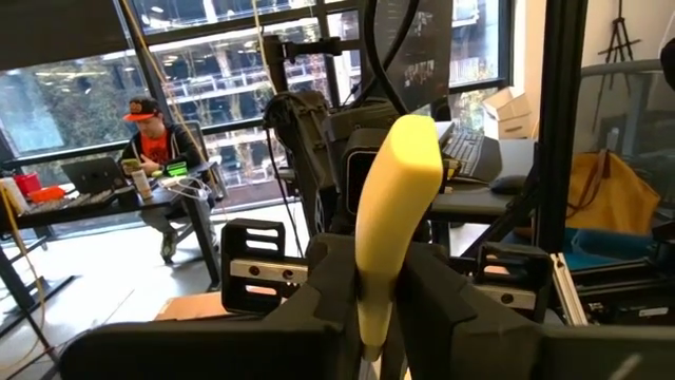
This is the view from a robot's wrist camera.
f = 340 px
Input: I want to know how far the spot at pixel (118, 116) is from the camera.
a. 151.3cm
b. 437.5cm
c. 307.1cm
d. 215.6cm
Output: c
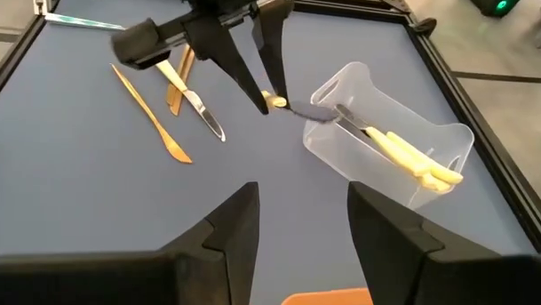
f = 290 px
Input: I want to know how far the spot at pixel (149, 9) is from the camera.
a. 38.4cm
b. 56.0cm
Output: b
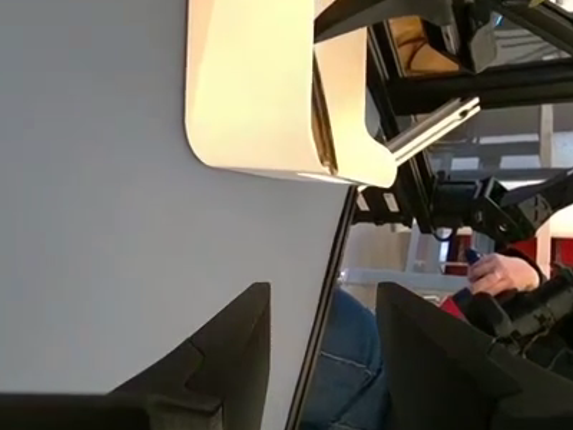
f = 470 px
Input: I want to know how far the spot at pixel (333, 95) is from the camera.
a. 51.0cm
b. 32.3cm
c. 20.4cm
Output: b
